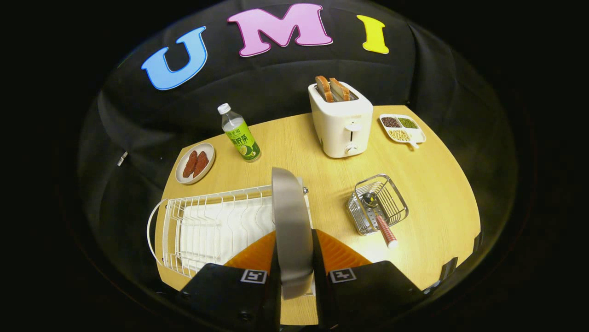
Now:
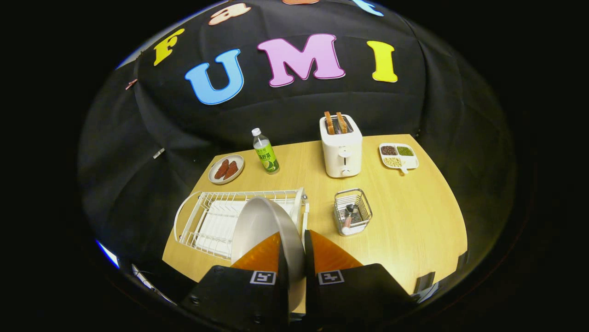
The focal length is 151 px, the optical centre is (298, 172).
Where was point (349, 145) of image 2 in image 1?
[358, 115]
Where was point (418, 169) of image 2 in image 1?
[425, 143]
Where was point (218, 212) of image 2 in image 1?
[195, 222]
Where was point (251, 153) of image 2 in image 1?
[222, 138]
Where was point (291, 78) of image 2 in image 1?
[266, 46]
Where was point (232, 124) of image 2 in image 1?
[196, 108]
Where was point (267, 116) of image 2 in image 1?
[237, 91]
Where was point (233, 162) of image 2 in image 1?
[202, 153]
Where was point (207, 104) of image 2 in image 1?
[164, 90]
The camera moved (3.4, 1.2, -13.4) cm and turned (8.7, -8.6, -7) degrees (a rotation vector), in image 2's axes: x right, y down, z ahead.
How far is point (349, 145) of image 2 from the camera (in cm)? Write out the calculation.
Same point in image 1: (358, 115)
Lens distortion: too large to triangulate
Depth ≈ 40.1 cm
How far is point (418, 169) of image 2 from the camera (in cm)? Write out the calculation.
Same point in image 1: (425, 143)
Lens distortion: too large to triangulate
Depth ≈ 44.6 cm
